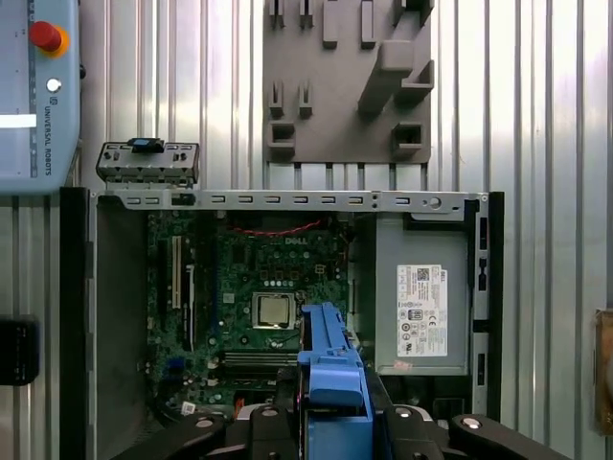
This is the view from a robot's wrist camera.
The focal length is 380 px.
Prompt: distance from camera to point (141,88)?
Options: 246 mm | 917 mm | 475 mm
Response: 475 mm

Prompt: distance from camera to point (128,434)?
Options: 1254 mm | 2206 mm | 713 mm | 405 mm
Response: 405 mm

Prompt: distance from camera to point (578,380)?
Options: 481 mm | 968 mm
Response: 481 mm

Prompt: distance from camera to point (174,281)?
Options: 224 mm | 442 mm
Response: 442 mm

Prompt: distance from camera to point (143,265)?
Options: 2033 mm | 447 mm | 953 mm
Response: 447 mm

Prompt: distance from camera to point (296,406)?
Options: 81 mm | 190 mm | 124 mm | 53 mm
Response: 124 mm

